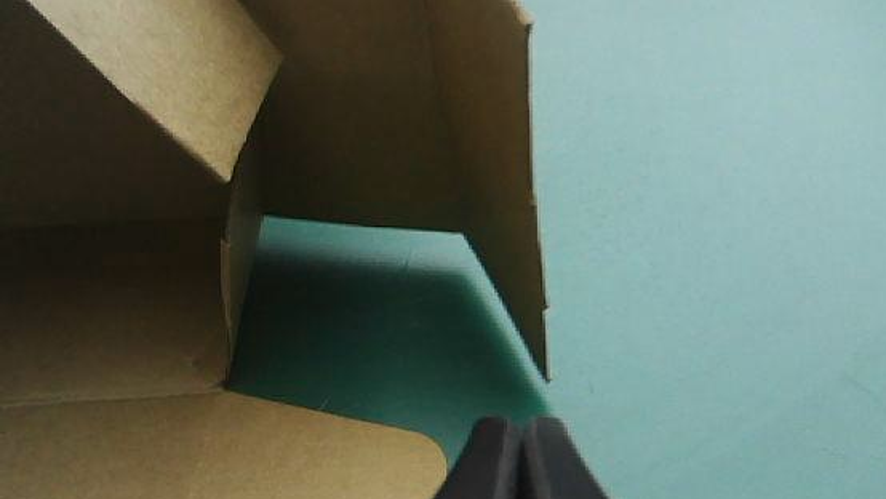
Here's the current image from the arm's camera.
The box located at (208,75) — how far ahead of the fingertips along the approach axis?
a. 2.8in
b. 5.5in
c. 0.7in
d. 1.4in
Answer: b. 5.5in
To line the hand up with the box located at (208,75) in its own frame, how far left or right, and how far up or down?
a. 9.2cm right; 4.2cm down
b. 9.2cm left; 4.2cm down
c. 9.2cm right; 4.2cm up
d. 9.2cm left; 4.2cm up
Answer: d. 9.2cm left; 4.2cm up
